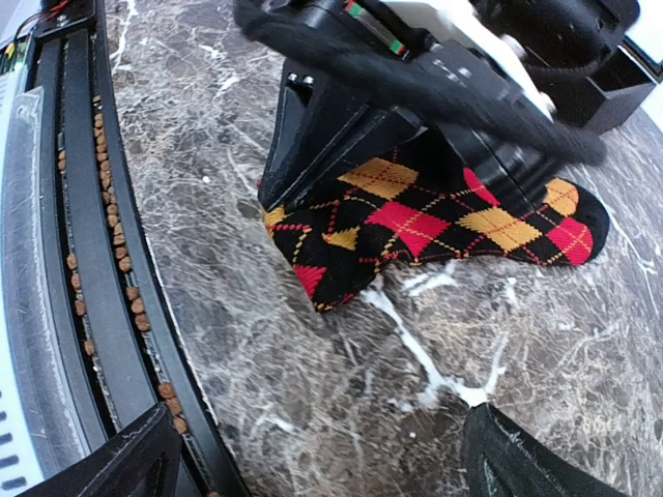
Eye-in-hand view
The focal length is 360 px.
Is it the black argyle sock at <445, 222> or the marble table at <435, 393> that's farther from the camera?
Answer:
The black argyle sock.
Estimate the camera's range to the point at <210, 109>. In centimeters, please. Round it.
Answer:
21 centimetres.
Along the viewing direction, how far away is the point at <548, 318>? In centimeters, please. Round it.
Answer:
18 centimetres.
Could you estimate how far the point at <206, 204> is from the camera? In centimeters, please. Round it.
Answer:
18 centimetres.
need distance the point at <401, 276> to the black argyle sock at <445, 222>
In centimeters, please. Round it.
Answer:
4 centimetres.
